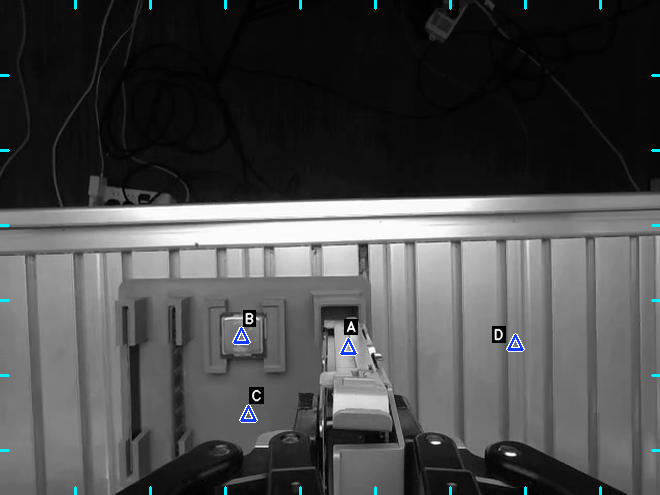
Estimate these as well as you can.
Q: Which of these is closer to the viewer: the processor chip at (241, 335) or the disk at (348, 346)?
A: the disk
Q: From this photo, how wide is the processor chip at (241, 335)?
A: 36mm
